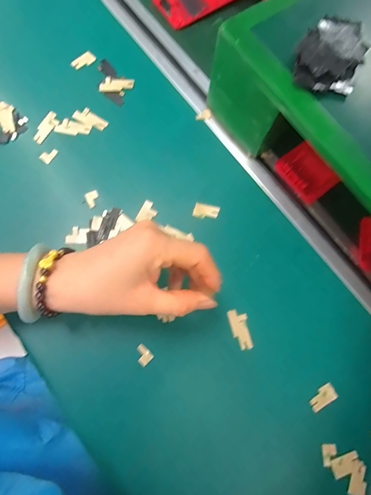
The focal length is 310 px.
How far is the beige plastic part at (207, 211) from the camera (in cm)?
34.9
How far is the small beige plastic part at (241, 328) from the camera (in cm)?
32.1
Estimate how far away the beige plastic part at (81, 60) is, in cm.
38.4
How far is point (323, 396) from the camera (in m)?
0.309
